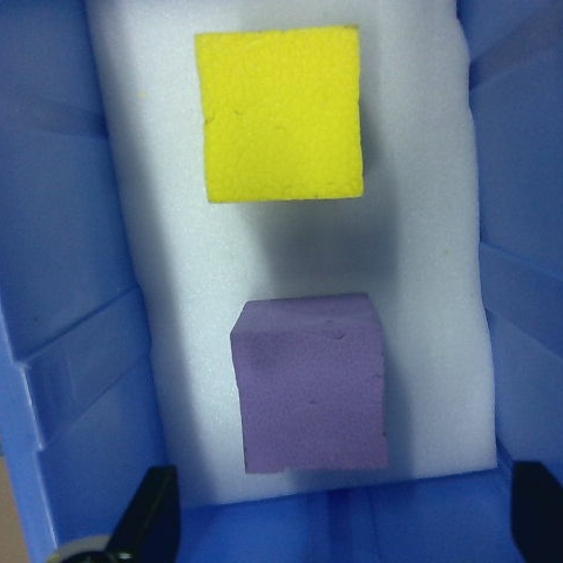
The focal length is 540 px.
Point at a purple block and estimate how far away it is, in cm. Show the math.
Position in the image: (312, 381)
Endpoints: (238, 387), (385, 381)
Apparent span = sqrt((385 - 238)^2 + (387 - 381)^2) = 147 px
True span: about 5.8 cm
Depth = focal length * true span / apparent span = 540 * 5.8 / 147 = 21.3 cm
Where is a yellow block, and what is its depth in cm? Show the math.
Position in the image: (280, 115)
Endpoints: (276, 30), (283, 200)
Apparent span = sqrt((283 - 276)^2 + (200 - 30)^2) = 170 px
True span: about 5.9 cm
Depth = focal length * true span / apparent span = 540 * 5.9 / 170 = 18.7 cm
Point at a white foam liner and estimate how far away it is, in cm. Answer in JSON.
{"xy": [436, 353], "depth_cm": 27.5}
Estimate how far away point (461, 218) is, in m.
0.262
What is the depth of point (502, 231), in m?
0.235
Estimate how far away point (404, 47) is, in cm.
24.9
